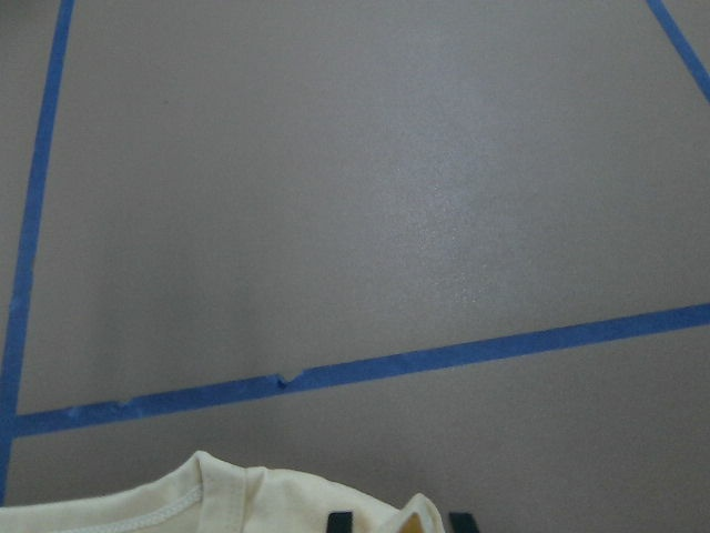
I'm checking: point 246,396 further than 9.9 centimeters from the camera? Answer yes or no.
yes
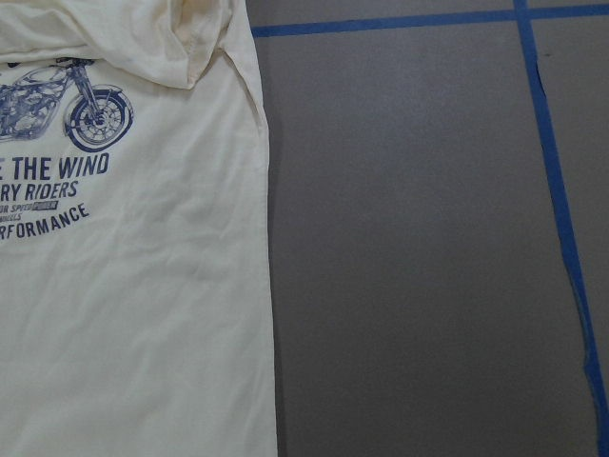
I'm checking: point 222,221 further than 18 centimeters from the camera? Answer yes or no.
yes
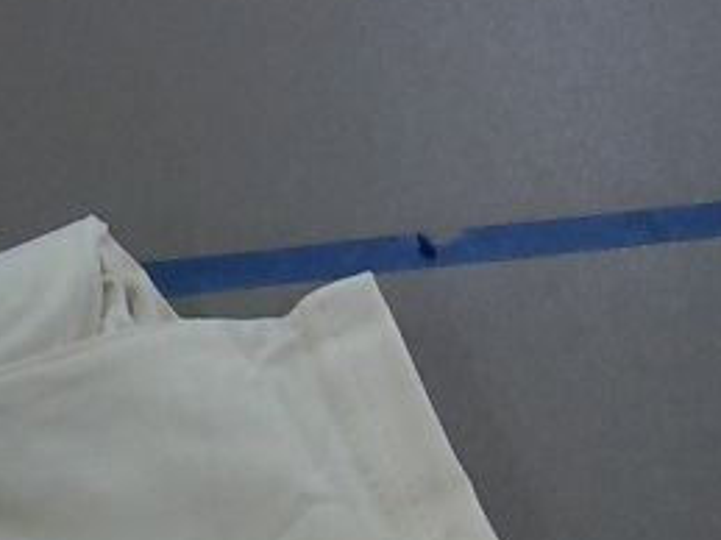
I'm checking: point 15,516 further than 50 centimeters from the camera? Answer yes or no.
no
